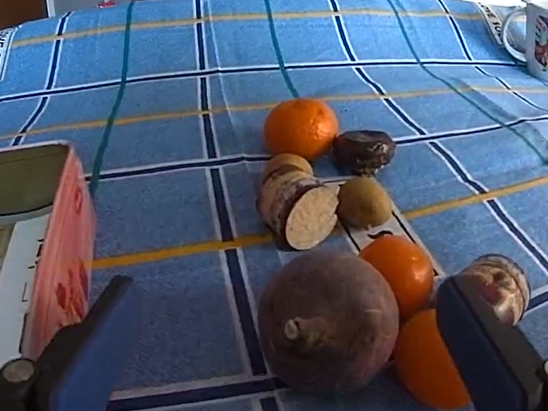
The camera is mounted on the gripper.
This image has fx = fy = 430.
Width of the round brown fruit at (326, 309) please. 4.4 cm
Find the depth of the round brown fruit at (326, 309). 12.2 cm
